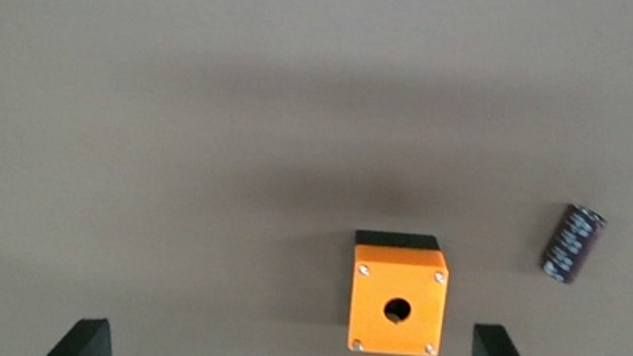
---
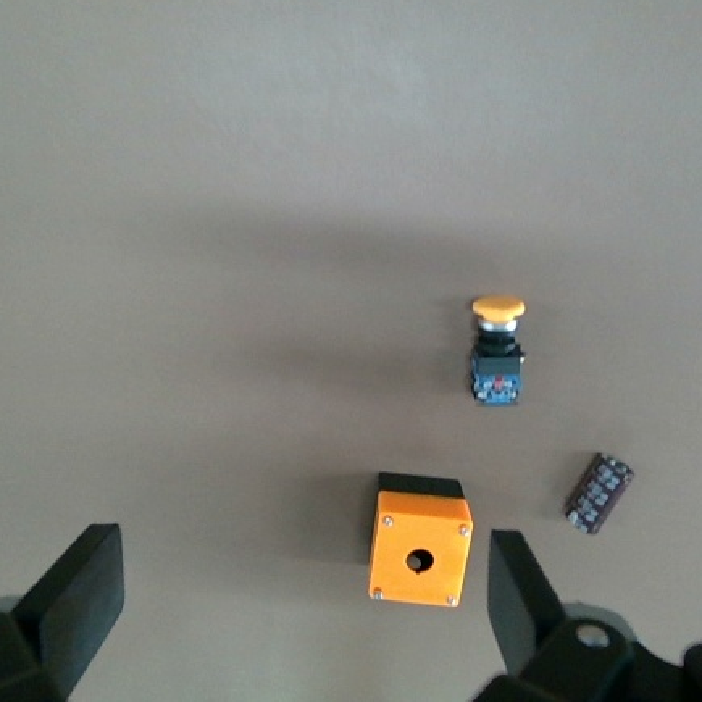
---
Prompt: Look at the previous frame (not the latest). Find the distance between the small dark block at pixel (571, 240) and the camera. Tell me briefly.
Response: Approximately 50.2 cm.

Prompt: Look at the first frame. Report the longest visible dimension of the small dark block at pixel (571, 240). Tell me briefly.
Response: 6.3 cm end to end.

